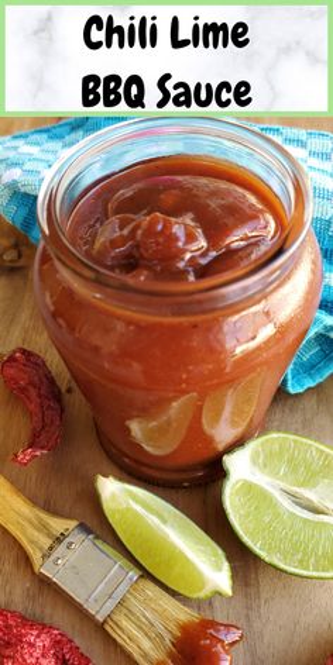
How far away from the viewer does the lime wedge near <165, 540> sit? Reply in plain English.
The z-distance from the camera to the lime wedge near <165, 540> is 436 millimeters.
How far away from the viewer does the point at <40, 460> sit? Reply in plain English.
The z-distance from the camera to the point at <40, 460> is 472 millimeters.
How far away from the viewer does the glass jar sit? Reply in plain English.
The z-distance from the camera to the glass jar is 402 millimeters.
